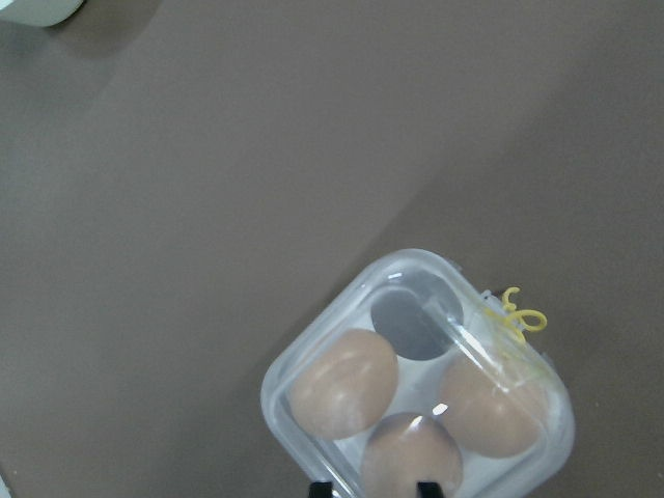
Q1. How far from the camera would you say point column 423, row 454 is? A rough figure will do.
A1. 19 centimeters

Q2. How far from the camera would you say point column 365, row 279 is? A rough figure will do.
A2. 23 centimeters

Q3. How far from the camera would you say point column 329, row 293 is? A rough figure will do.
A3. 26 centimeters

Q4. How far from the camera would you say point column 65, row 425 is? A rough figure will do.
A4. 35 centimeters

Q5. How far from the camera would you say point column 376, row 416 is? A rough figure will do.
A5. 20 centimeters

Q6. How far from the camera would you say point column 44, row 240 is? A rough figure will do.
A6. 36 centimeters

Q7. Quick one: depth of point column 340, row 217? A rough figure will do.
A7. 26 centimeters

